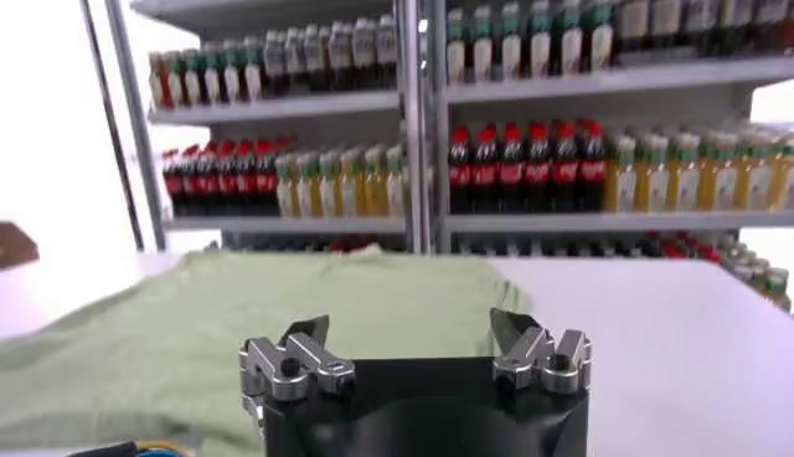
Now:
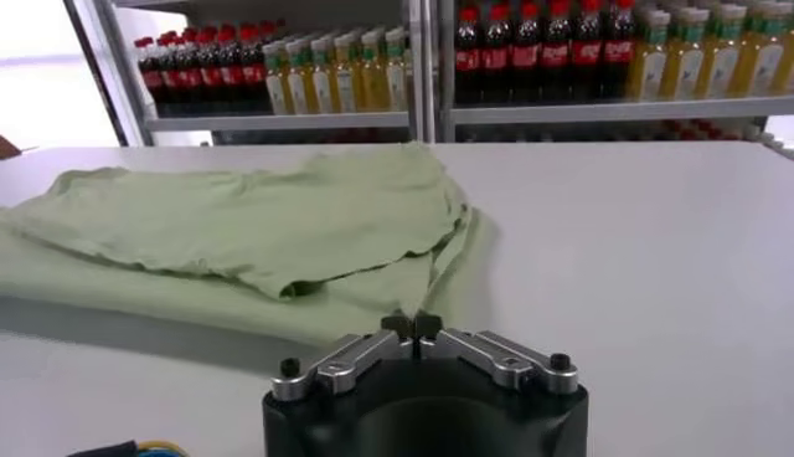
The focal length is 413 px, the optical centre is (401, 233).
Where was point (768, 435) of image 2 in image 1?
out of view
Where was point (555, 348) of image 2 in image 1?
hidden
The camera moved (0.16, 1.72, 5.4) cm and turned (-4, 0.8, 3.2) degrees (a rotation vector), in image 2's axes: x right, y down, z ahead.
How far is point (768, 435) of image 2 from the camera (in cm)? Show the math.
Same point in image 1: out of view, so can't triangulate
Depth ≈ 20.0 cm
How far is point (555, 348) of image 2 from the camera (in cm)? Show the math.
Same point in image 1: hidden, so can't triangulate
Depth ≈ 25.9 cm
